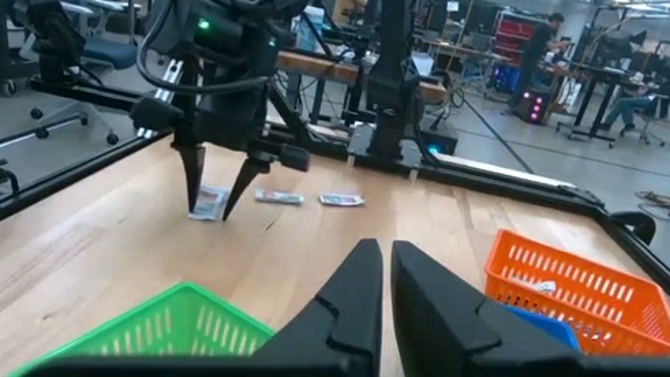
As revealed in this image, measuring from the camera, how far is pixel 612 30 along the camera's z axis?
3.878 m

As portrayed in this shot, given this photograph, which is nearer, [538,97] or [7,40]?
[7,40]

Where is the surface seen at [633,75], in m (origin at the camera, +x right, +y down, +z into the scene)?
(2.660, -1.001, 3.961)

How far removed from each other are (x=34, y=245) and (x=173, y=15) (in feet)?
0.817

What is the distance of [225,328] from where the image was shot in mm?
283

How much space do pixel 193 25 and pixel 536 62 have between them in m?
4.233

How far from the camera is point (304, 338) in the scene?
0.062m

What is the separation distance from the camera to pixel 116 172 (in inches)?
23.38

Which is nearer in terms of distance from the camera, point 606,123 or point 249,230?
point 249,230

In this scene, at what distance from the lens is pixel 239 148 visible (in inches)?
16.70

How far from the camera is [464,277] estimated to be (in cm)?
50.4

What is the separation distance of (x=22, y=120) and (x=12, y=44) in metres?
0.649

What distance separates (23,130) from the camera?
8.412 ft

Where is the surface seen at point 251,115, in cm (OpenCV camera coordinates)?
(-7.7, -6.8, 41.7)

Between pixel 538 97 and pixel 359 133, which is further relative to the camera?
pixel 538 97

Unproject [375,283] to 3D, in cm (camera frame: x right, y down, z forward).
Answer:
(0.7, 1.7, 8.1)

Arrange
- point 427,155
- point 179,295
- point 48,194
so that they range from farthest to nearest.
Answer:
1. point 427,155
2. point 48,194
3. point 179,295

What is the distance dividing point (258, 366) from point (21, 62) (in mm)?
3663

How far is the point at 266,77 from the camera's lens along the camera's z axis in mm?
415

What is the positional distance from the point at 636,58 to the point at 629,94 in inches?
12.58

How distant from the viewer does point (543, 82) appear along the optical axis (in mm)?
4050

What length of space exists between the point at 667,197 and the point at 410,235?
3404 mm

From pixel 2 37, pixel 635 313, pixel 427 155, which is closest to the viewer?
pixel 635 313
